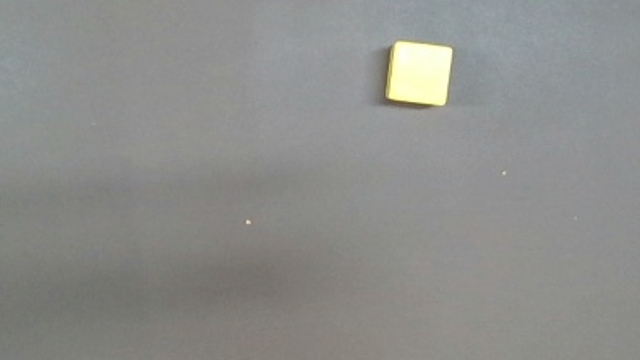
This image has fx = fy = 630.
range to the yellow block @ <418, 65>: 54.3 centimeters
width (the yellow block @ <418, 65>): 5.1 centimeters
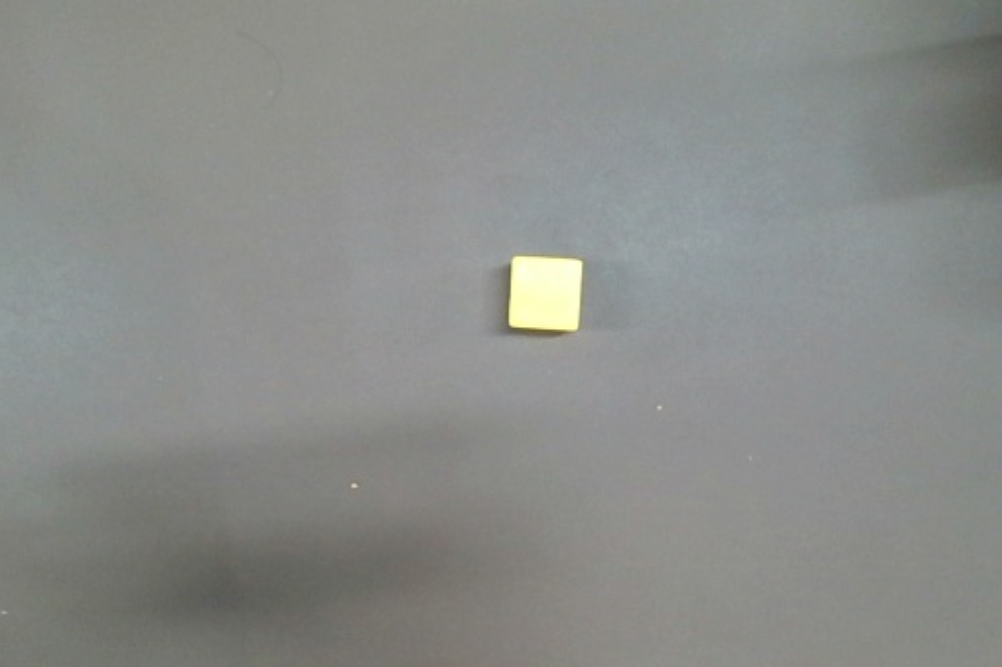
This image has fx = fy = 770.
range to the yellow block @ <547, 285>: 54.6 centimeters
